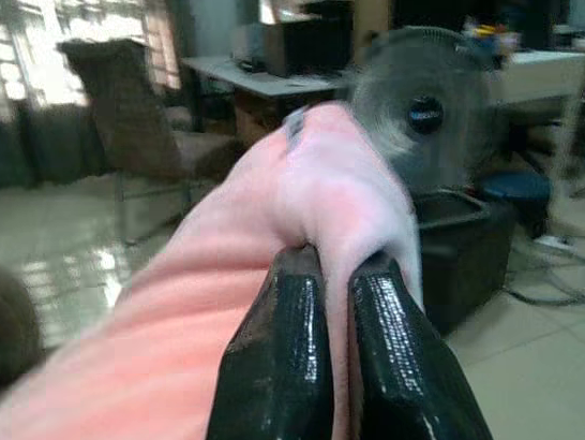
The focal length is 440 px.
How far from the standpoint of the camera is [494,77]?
112.5 cm

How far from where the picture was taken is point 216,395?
61 mm

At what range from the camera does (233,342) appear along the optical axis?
0.067 metres

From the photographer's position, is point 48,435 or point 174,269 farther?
point 174,269

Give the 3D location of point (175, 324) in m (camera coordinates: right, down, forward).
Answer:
(-0.031, 0.028, 0.115)

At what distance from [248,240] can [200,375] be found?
0.128 ft

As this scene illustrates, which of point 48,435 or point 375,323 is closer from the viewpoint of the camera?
point 375,323

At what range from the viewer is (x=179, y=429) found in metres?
0.081

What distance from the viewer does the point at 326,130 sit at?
0.496 ft

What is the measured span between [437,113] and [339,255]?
3.516ft

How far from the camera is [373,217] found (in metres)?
0.086

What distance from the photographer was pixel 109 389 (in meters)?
0.101

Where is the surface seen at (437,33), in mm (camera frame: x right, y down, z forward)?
(363, -465, 1087)

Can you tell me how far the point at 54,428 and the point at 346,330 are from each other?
0.239 feet

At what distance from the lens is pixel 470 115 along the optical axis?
1.101 metres

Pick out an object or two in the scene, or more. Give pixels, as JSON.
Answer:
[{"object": "chair", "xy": [146, 122]}]

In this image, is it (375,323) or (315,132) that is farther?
(315,132)

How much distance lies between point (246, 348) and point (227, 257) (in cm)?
6.0
